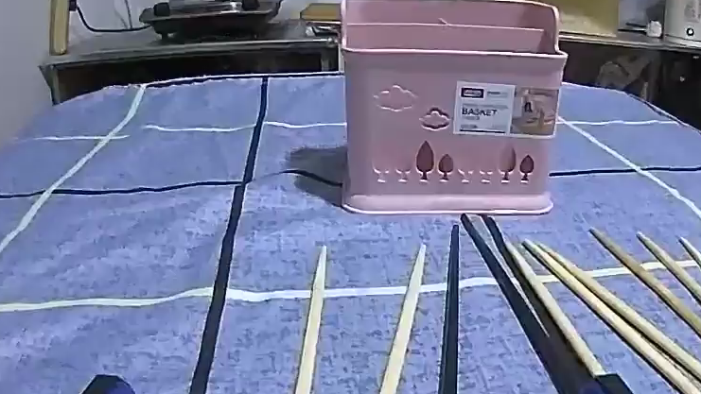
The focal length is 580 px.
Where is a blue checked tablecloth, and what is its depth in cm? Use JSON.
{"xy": [83, 276], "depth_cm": 30.6}
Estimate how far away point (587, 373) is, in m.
0.236
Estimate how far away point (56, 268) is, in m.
0.312
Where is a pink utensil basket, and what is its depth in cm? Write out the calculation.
Position in the image: (447, 106)
Endpoints: (344, 104), (558, 105)
Size in the image = √((558 - 344)² + (105 - 104)²) = 214 px
Real size ≈ 14.0 cm
Distance from the camera = focal length × real size / size in the image = 580 × 14.0 / 214 = 37.9 cm
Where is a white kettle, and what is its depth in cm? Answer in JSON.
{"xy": [693, 2], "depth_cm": 122.0}
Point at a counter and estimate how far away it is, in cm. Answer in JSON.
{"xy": [200, 52], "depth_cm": 126.1}
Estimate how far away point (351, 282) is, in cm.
30.6
